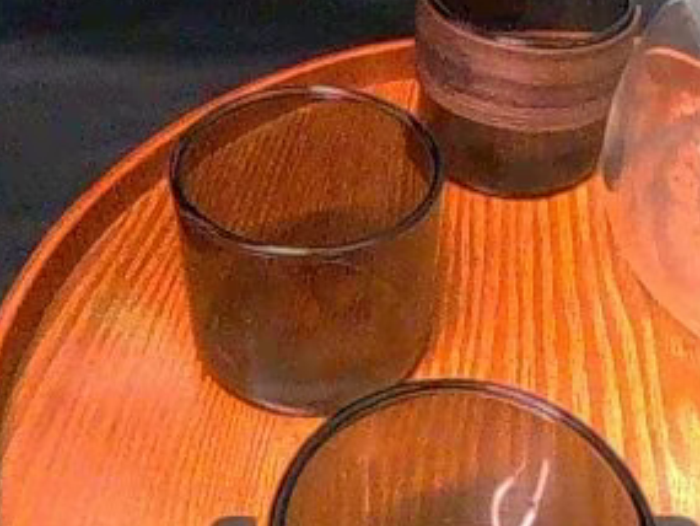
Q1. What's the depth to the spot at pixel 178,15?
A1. Approximately 41.1 centimetres

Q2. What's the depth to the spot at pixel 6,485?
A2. Approximately 23.5 centimetres

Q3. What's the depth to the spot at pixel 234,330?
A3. Approximately 23.6 centimetres

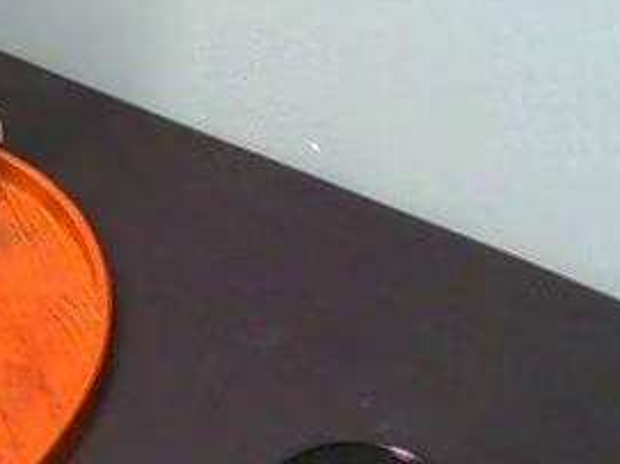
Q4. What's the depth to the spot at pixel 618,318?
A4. Approximately 42.8 centimetres

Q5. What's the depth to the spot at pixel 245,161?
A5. Approximately 51.1 centimetres

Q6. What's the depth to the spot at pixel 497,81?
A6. Approximately 44.4 centimetres

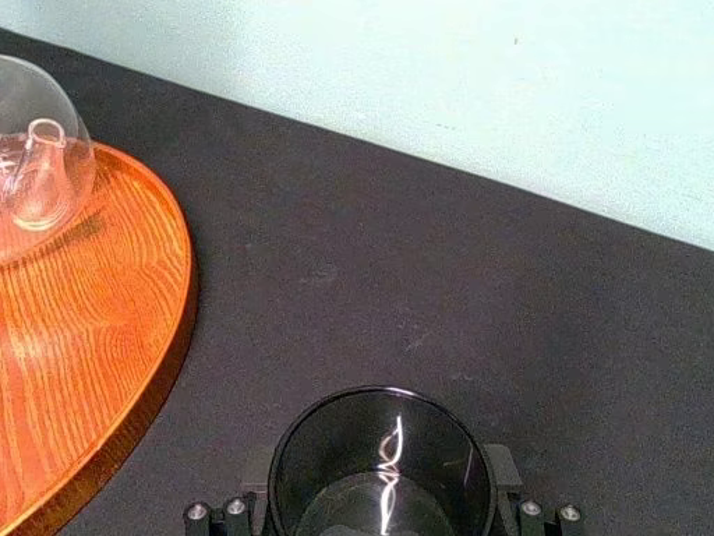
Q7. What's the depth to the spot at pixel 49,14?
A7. Approximately 52.7 centimetres

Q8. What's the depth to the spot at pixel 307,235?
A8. Approximately 32.7 centimetres

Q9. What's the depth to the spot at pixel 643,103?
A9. Approximately 30.1 centimetres

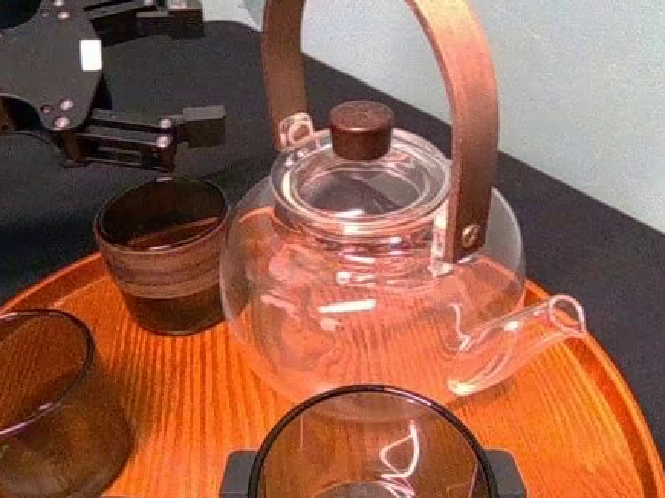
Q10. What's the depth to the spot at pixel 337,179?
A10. Approximately 25.1 centimetres

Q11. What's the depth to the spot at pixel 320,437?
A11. Approximately 18.6 centimetres

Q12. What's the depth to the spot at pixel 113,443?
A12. Approximately 24.7 centimetres

